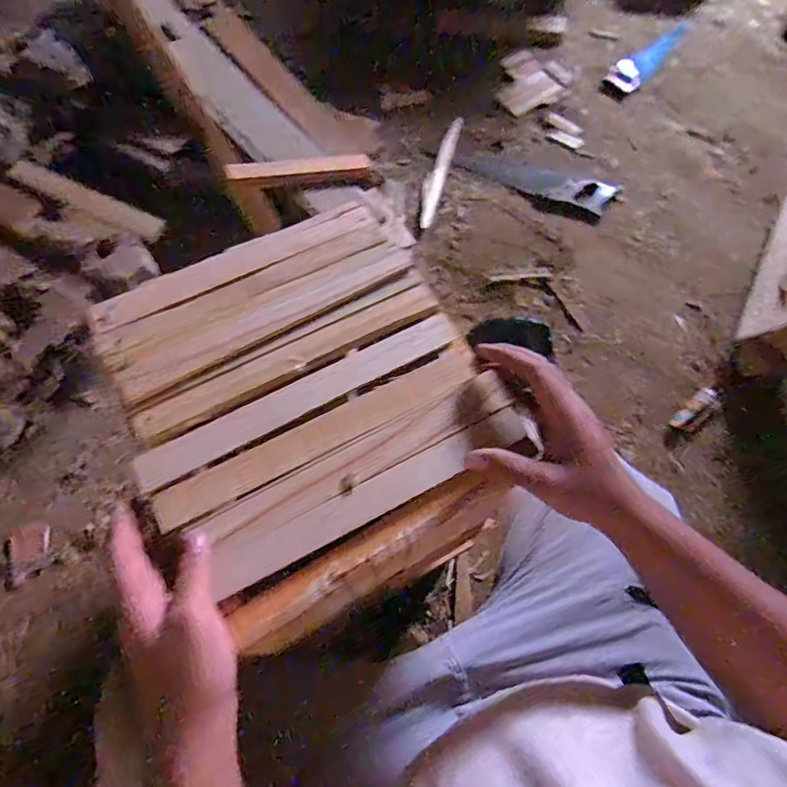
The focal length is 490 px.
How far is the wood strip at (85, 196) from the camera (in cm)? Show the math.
Opposite edges: (9, 168), (162, 234)
True size ≈ 31.5 cm
Size in pixels = √((162 - 9)² + (234 - 168)²) = 167 px
Depth = focal length × true size / size in pixels = 490 × 31.5 / 167 = 92.4 cm
